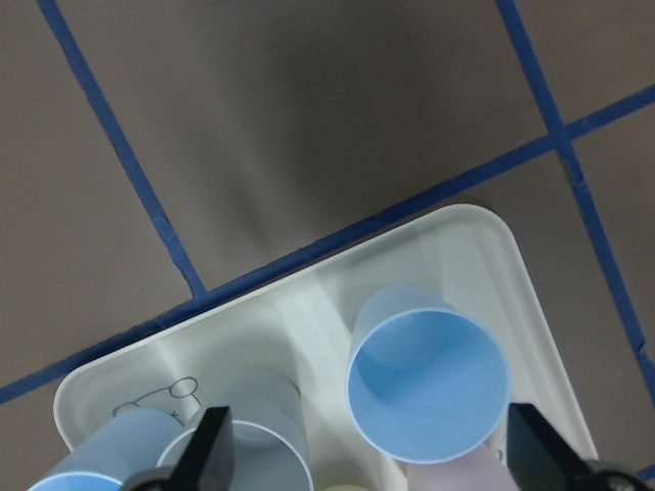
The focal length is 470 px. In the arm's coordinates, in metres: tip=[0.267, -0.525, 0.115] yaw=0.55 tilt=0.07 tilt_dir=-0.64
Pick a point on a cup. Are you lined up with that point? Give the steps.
Cup: pixel (428, 375)
Spot straight below the gripper: (346, 311)
Error right in the image ~ 0.044 m
Error up in the image ~ -0.030 m
Image right, in the arm's axes = (cos(yaw), sin(yaw)) = (cos(0.55), sin(0.55)) = (0.853, 0.523)
Image up, in the arm's axes = (-sin(yaw), cos(yaw)) = (-0.523, 0.853)
Move = error right * image right + error up * image up = 0.044 * (0.853, 0.523) + (-0.030) * (-0.523, 0.853) = (0.053, -0.003) m
Target = tip + move = (0.267, -0.525) + (0.053, -0.003) = (0.320, -0.528) m
Length of the move = sqrt(0.053**2 + (-0.003)**2) = 0.053 m
Lined up (within 0.02 m)? 0.053 >= 0.02, so no
